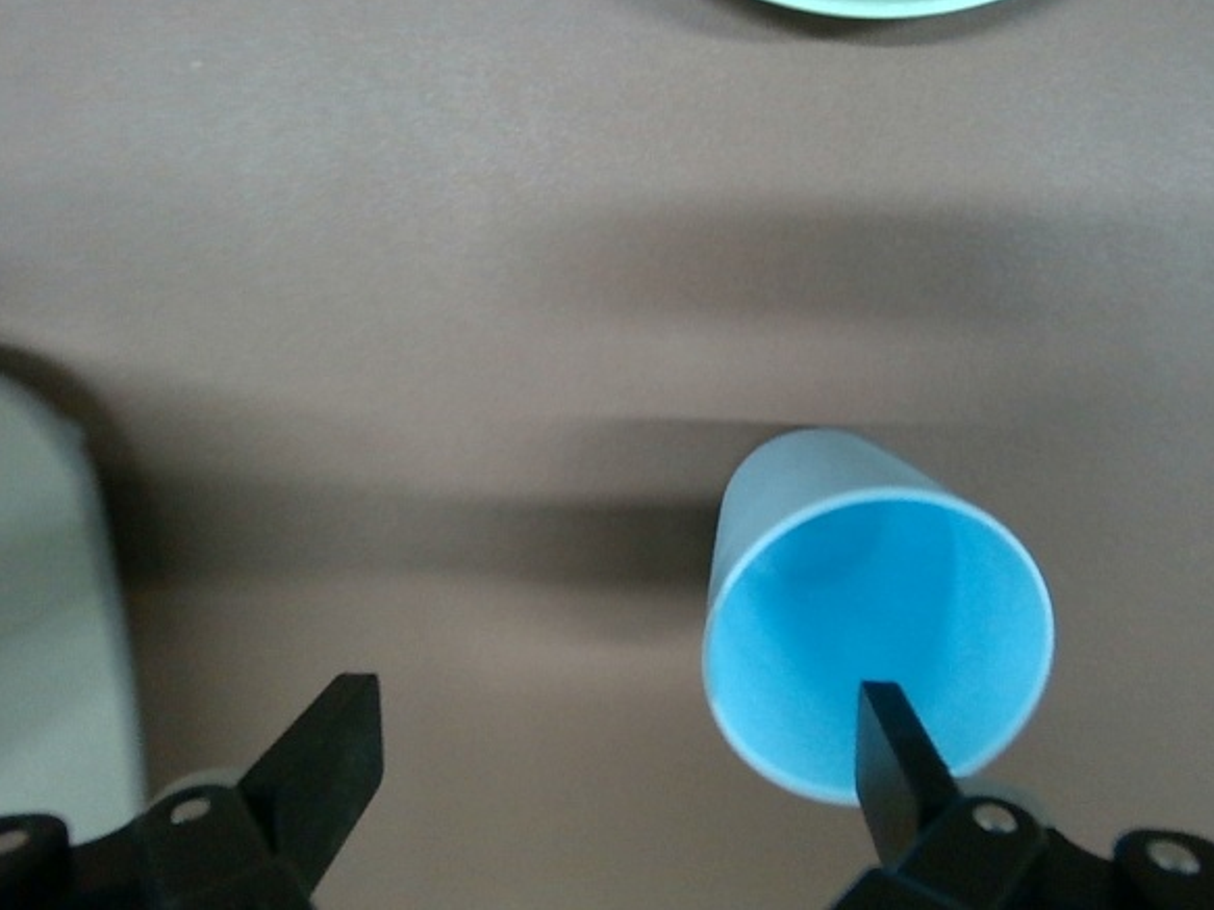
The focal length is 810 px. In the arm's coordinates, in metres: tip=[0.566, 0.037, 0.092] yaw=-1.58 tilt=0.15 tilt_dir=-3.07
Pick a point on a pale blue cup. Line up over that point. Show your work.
Pale blue cup: pixel (856, 575)
Spot straight below the gripper: (634, 543)
Offset right in the picture ≈ 0.070 m
Offset up in the picture ≈ -0.008 m
Picture right, in the arm's axes = (cos(yaw), sin(yaw)) = (cos(-1.58), sin(-1.58)) = (-0.009, -1.000)
Picture up, in the arm's axes = (-sin(yaw), cos(yaw)) = (1.000, -0.009)
Move = offset right * picture right + offset up * picture up = 0.070 * (-0.009, -1.000) + (-0.008) * (1.000, -0.009) = (-0.009, -0.070) m
Target = tip + move = (0.566, 0.037) + (-0.009, -0.070) = (0.557, -0.033) m
Distance to move = sqrt((-0.009)^2 + (-0.070)^2) = 0.071 m
Lined up already (within 0.02 m)? 0.071 >= 0.02, so no
